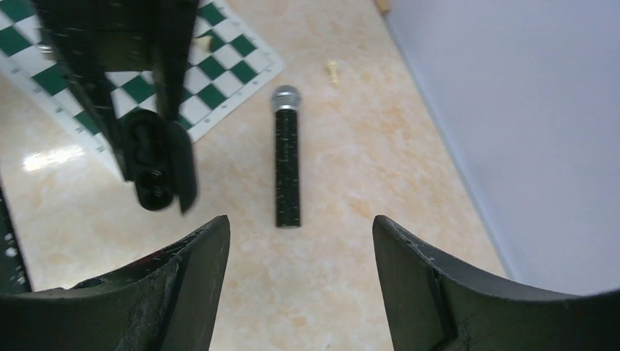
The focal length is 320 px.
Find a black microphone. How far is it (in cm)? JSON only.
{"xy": [287, 167], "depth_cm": 48.4}
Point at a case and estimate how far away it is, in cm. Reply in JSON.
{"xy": [156, 179], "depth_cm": 19.7}
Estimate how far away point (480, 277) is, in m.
0.079
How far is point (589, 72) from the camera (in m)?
0.452
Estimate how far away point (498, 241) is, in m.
0.651
